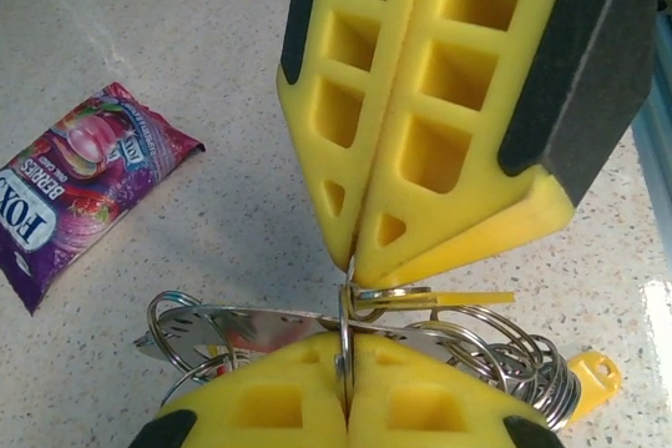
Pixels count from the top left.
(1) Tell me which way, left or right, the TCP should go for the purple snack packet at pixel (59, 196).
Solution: Confirmed: left.
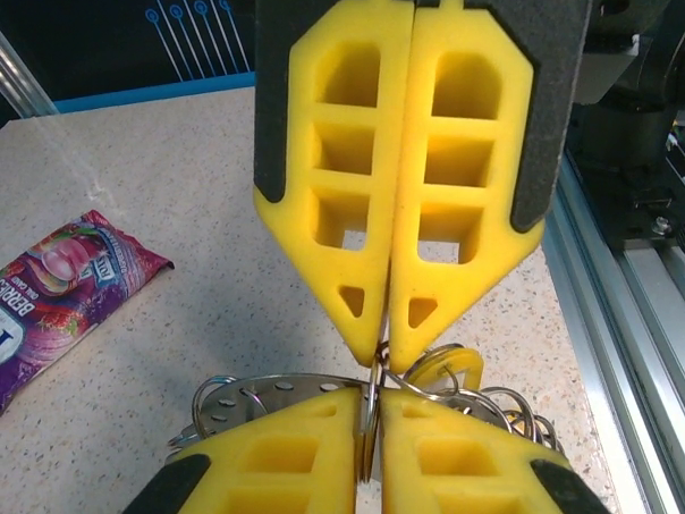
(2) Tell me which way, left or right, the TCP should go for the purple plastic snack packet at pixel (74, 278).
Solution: Confirmed: left.
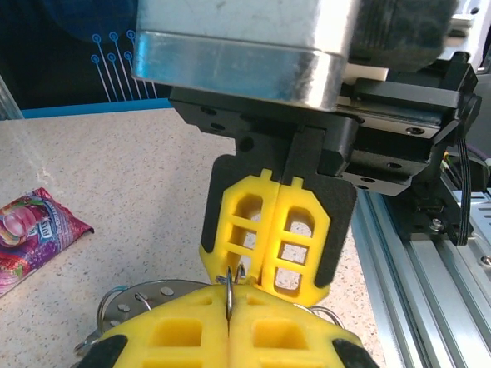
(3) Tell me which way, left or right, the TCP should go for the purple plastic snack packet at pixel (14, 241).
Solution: Confirmed: left.
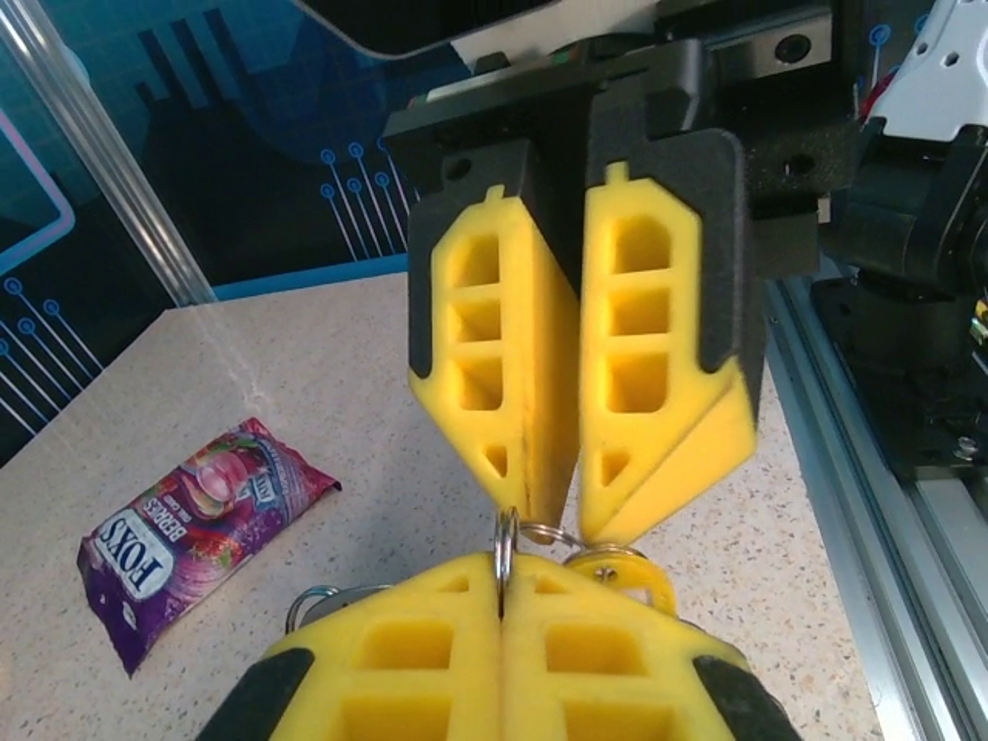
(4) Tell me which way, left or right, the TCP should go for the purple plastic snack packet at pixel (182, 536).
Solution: Confirmed: left.
